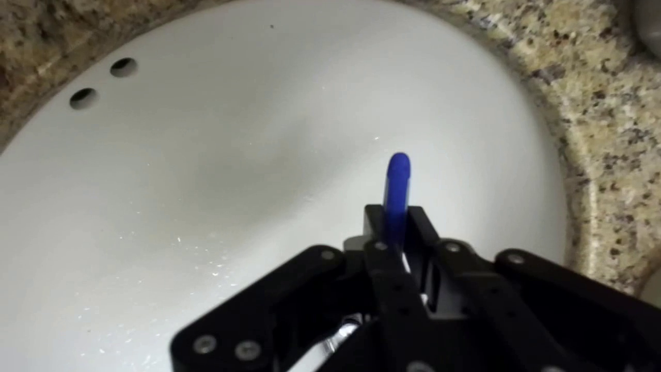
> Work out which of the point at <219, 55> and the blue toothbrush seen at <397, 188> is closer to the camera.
The blue toothbrush seen at <397, 188>.
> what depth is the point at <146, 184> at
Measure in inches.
9.8 in.
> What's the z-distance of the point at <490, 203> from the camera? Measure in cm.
26.8 cm.
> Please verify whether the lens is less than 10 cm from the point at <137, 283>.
No.
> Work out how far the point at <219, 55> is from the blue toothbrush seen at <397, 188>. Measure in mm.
138 mm.
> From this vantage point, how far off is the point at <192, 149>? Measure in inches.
9.9 in.
